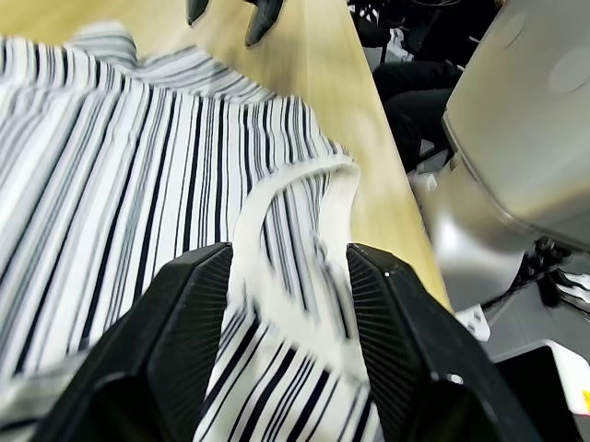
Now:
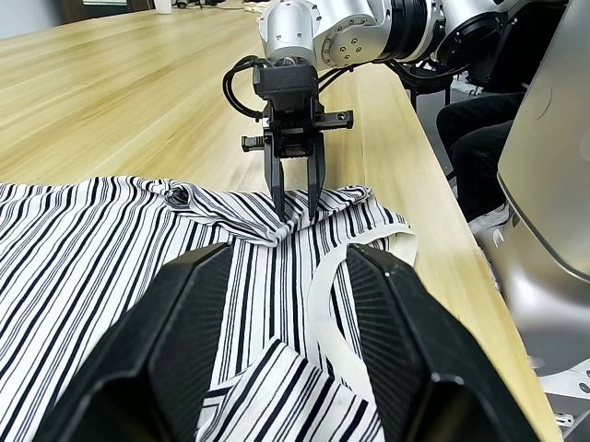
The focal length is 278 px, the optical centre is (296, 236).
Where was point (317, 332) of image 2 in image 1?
[241, 269]
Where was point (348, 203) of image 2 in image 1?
[288, 125]
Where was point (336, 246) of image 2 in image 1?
[271, 172]
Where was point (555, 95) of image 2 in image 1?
[531, 23]
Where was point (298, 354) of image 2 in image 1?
hidden
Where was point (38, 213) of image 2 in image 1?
out of view
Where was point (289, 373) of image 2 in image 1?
hidden
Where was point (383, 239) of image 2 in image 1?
[324, 171]
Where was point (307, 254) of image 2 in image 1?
[236, 177]
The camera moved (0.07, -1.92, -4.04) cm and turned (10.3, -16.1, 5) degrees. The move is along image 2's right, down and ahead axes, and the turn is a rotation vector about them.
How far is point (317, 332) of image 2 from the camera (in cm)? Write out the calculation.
Same point in image 1: (241, 269)
Lens distortion: small
Corrected for the turn = (241, 269) rotated by (-10.3, 16.1, -5) degrees = (325, 322)
Disparity in y = 322 - 332 = -10 px
Pixels from centre = 322 - 236 = 86 px
Depth = (focal length * move down - pixels from centre * move ahead) / disparity = (278 * (-1.92) - 86 * (-4.04)) / (-10) = (-533.76 - (-347.44)) / (-10) = -186.32 / (-10) = 18.6 cm
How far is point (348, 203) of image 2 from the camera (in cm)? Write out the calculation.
Same point in image 1: (288, 125)
Lens distortion: small
Corrected for the turn = (288, 125) rotated by (-10.3, 16.1, -5) degrees = (359, 175)
Disparity in y = 175 - 203 = -28 px
Pixels from centre = 175 - 236 = -61 px
Depth = (focal length * move down - pixels from centre * move ahead) / disparity = (278 * (-1.92) - (-61) * (-4.04)) / (-28) = (-533.76 - 246.44) / (-28) = -780.2 / (-28) = 27.9 cm
